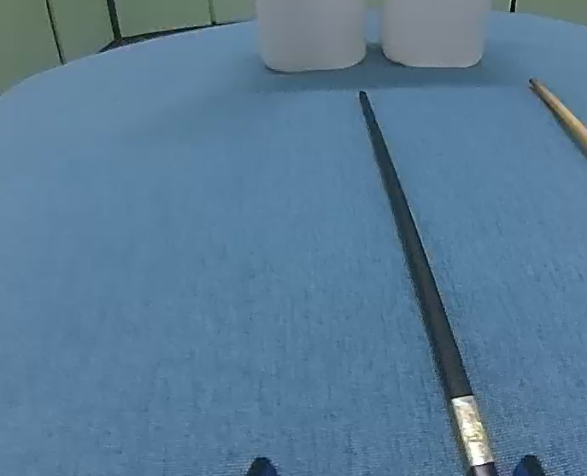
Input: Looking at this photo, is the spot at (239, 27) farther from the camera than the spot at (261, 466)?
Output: Yes.
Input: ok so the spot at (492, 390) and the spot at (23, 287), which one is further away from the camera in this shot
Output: spot at (23, 287)
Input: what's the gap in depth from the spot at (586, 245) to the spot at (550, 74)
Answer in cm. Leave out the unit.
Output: 13.1
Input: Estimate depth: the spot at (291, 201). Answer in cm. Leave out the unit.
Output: 21.3
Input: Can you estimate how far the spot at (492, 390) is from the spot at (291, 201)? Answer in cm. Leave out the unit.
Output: 11.2
